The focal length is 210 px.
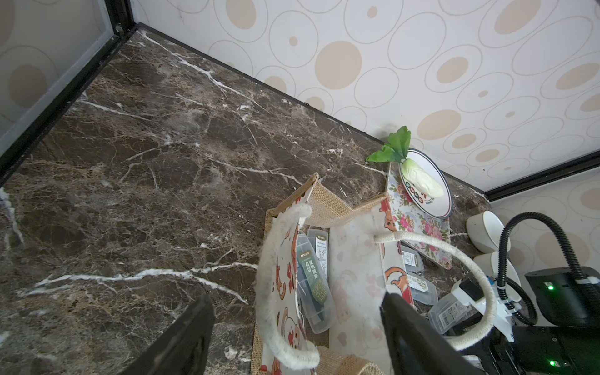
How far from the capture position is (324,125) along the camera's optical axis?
527mm

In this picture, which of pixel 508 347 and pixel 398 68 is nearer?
pixel 508 347

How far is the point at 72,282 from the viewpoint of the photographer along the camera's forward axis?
23.5 cm

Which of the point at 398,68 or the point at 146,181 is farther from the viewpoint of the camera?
the point at 398,68

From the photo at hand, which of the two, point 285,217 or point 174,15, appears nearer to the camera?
point 285,217

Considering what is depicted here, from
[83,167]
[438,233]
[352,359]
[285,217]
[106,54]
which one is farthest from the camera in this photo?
[438,233]

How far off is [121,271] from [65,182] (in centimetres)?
13.0

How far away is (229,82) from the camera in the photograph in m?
0.449

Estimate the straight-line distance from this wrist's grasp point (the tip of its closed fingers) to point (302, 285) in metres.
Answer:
0.228

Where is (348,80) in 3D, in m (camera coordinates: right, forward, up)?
(0.124, 0.506, 0.241)

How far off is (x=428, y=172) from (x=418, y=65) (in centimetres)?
27.4

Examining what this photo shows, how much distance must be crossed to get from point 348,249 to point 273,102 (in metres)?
0.339

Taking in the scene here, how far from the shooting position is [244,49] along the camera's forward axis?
0.466 m

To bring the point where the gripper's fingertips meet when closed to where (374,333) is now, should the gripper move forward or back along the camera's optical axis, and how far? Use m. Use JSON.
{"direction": "forward", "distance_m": 0.173}

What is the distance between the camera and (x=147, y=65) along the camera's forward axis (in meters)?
0.381

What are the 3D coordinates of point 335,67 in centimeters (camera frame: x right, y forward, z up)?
(8.8, 48.3, 25.8)

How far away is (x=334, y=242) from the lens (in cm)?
37.4

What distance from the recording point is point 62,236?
246 millimetres

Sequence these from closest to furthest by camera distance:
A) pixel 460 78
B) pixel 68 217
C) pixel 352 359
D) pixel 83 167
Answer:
pixel 352 359, pixel 68 217, pixel 83 167, pixel 460 78

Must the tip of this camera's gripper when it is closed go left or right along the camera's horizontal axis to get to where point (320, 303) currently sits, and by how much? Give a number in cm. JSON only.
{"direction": "right", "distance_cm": 3.4}

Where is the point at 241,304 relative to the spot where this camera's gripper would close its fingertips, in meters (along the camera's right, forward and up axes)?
(-0.080, 0.202, -0.105)

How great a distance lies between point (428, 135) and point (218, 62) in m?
0.595

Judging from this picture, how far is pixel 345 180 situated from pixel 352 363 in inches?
13.21

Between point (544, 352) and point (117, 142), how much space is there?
679 mm

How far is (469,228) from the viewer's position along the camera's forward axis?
0.608 metres

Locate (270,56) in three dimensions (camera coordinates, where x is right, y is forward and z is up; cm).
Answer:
(-6.1, 47.3, 27.7)

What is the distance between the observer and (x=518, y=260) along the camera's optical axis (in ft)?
2.298
